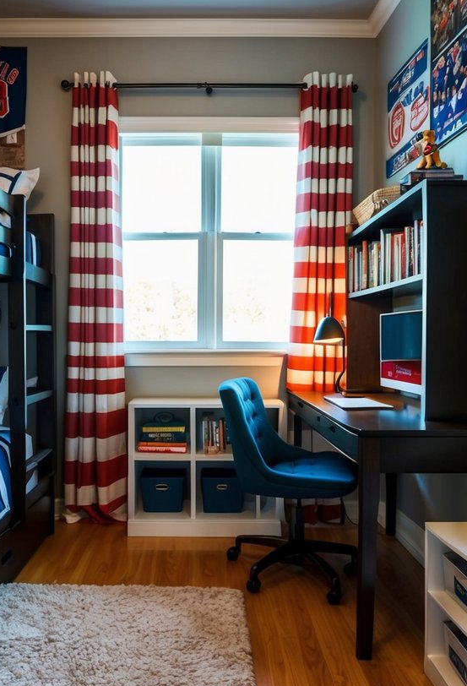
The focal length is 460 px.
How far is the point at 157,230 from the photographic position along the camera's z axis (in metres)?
2.88

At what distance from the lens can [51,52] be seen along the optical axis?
269 cm

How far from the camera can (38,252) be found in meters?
2.59

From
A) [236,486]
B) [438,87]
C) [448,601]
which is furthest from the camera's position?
[236,486]

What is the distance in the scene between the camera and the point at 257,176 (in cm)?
289

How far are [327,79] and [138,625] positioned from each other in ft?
9.64

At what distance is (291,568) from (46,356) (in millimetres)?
1712

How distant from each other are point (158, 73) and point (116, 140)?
507 mm

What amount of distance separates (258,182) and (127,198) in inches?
33.1

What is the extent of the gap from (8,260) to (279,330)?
1618 millimetres

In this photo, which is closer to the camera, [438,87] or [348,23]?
[438,87]

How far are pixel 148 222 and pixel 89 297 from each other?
2.07 feet

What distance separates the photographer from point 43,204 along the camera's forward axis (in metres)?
2.74

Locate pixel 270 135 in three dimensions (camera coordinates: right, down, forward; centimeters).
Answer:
(23, -130, 284)

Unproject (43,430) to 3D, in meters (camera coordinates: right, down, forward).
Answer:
(-1.09, 0.50, 2.59)

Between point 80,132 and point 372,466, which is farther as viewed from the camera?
point 80,132

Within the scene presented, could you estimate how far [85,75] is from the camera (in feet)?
8.57

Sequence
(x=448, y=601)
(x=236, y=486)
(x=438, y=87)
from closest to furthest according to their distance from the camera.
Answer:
(x=448, y=601)
(x=438, y=87)
(x=236, y=486)

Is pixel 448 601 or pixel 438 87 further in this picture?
pixel 438 87

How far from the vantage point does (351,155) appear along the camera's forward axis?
107 inches

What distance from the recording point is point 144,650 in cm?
160

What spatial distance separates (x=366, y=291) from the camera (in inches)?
94.3

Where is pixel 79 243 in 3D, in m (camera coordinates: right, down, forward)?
(-0.91, -0.59, 2.64)
